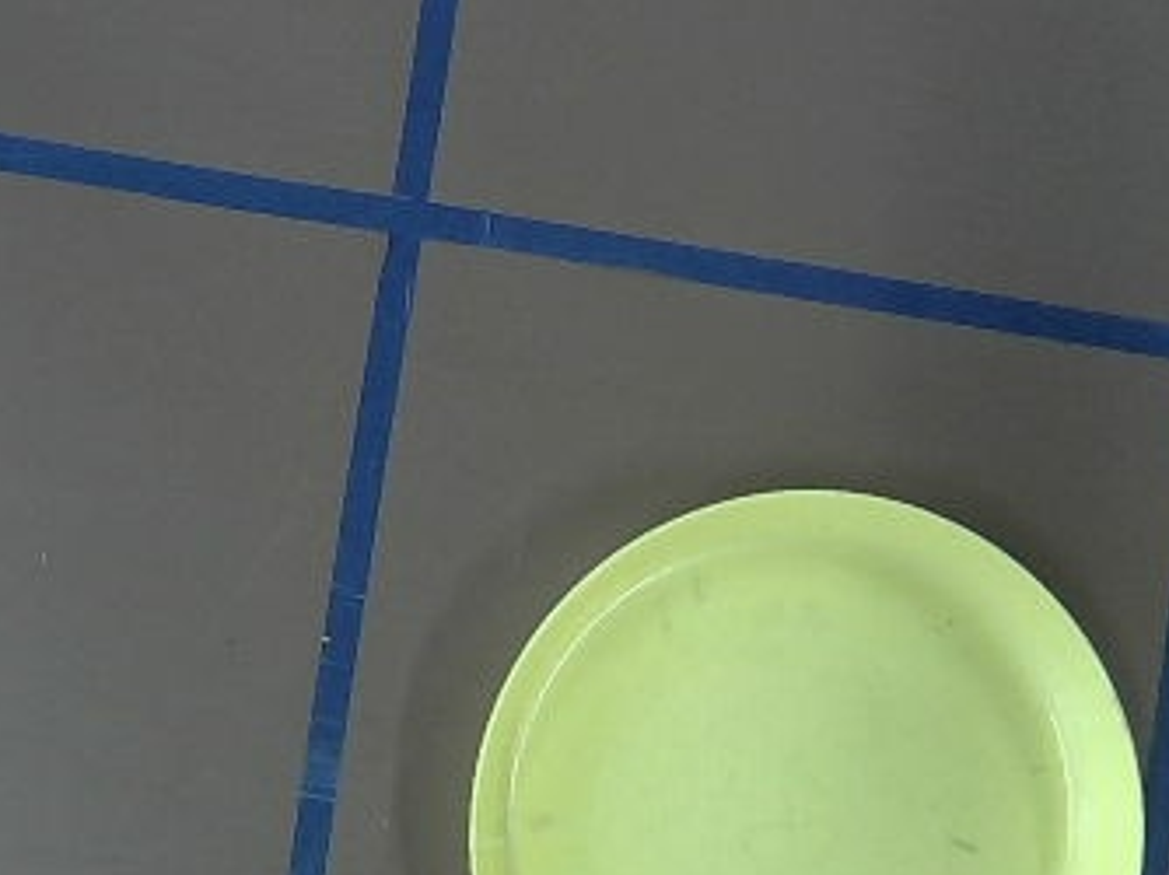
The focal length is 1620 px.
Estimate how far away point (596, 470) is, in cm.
44.6
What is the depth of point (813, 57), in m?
0.45
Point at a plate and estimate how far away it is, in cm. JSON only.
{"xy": [810, 831], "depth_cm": 44.8}
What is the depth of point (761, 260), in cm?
44.9
